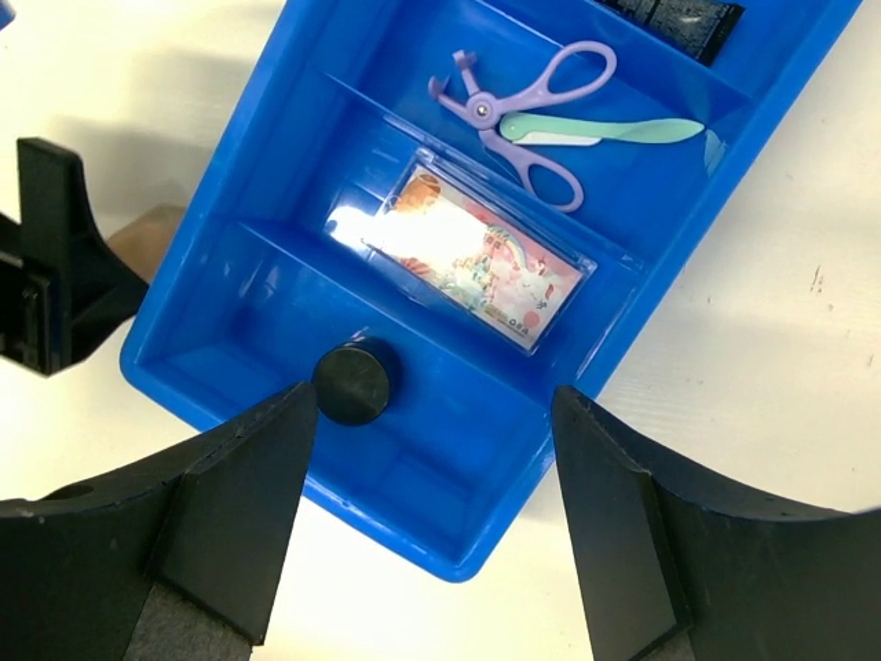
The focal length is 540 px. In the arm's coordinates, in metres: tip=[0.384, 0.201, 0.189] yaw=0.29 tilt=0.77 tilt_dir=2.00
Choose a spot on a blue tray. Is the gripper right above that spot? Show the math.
Blue tray: pixel (258, 289)
Where the gripper would land: (482, 331)
Gap right in the picture: about -0.134 m
Gap up in the picture: about 0.022 m
Picture right, in the arm's axes = (cos(yaw), sin(yaw)) = (cos(0.29), sin(0.29)) = (0.958, 0.286)
Picture up, in the arm's axes = (-sin(yaw), cos(yaw)) = (-0.286, 0.958)
Move = gap right * picture right + gap up * picture up = -0.134 * (0.958, 0.286) + 0.022 * (-0.286, 0.958) = (-0.135, -0.017) m
Target = tip + move = (0.384, 0.201) + (-0.135, -0.017) = (0.249, 0.184) m
Distance to move = sqrt((-0.135)^2 + (-0.017)^2) = 0.136 m
Lined up (within 0.02 m)? 0.136 >= 0.02, so no
